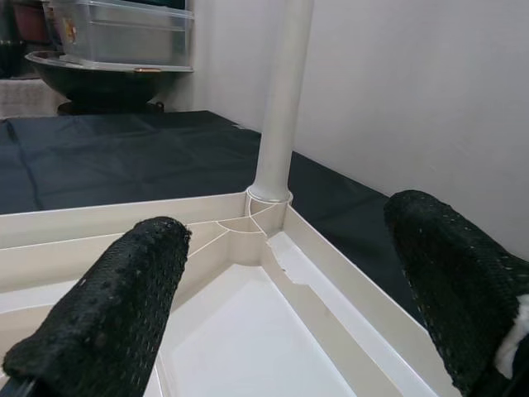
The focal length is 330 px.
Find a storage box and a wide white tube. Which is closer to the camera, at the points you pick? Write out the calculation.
Storage box: pixel (102, 31), depth ≈ 76.8 cm
Wide white tube: pixel (270, 185), depth ≈ 38.1 cm
Depths: 38.1 < 76.8
Answer: wide white tube
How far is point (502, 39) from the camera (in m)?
0.402
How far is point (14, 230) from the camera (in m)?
0.287
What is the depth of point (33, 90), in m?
0.990
